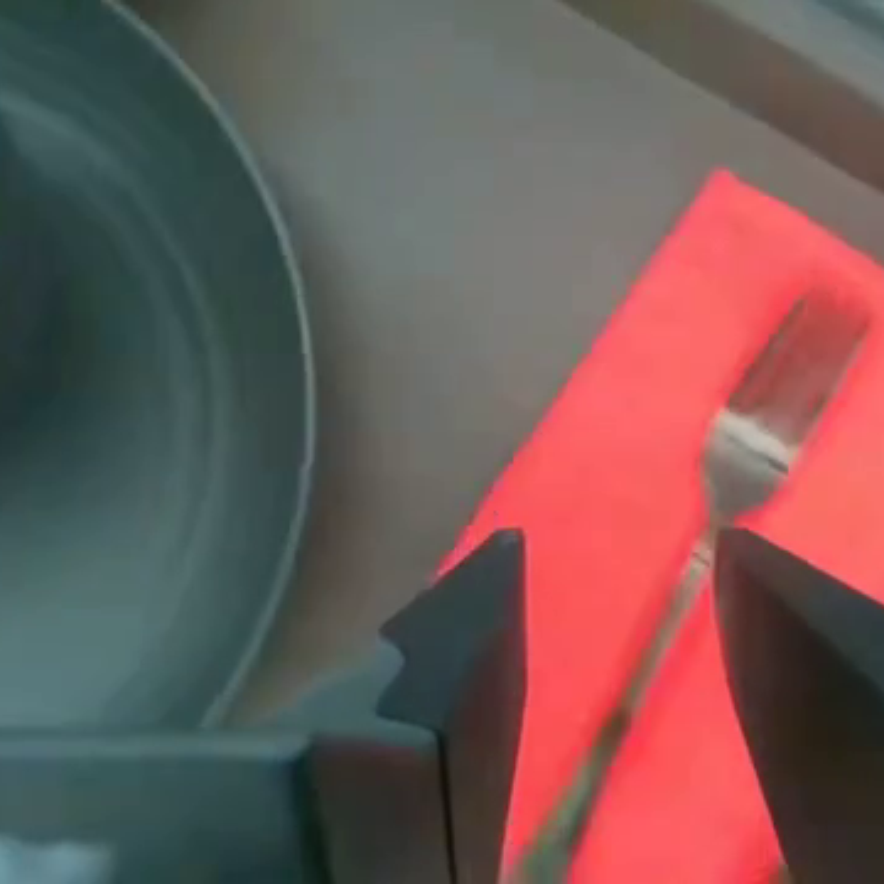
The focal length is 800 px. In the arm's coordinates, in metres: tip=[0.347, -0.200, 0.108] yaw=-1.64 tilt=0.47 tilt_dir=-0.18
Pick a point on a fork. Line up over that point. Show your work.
Fork: pixel (764, 421)
Going straight down, the gripper lands at: (547, 550)
Offset right in the picture ≈ 0.065 m
Offset up in the picture ≈ 0.038 m
Picture right, in the arm's axes = (cos(yaw), sin(yaw)) = (cos(-1.64), sin(-1.64)) = (-0.069, -0.998)
Picture up, in the arm's axes = (-sin(yaw), cos(yaw)) = (0.998, -0.069)
Move = offset right × picture right + offset up × picture up = 0.065 × (-0.069, -0.998) + 0.038 × (0.998, -0.069) = (0.033, -0.067) m
Target = tip + move = (0.347, -0.200) + (0.033, -0.067) = (0.380, -0.267) m
Distance to move = √(0.033² + (-0.067)²) = 0.075 m
Lined up before moving (within 0.02 m)? 0.075 ≥ 0.02, so no
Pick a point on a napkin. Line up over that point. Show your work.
Napkin: pixel (880, 504)
Going straight down, the gripper lands at: (547, 550)
Offset right in the picture ≈ 0.099 m
Offset up in the picture ≈ 0.013 m
Picture right, in the arm's axes = (cos(yaw), sin(yaw)) = (cos(-1.64), sin(-1.64)) = (-0.069, -0.998)
Picture up, in the arm's axes = (-sin(yaw), cos(yaw)) = (0.998, -0.069)
Move = offset right × picture right + offset up × picture up = 0.099 × (-0.069, -0.998) + 0.013 × (0.998, -0.069) = (0.006, -0.100) m
Target = tip + move = (0.347, -0.200) + (0.006, -0.100) = (0.353, -0.300) m
Distance to move = √(0.006² + (-0.100)²) = 0.100 m
Lined up before moving (within 0.02 m)? 0.100 ≥ 0.02, so no
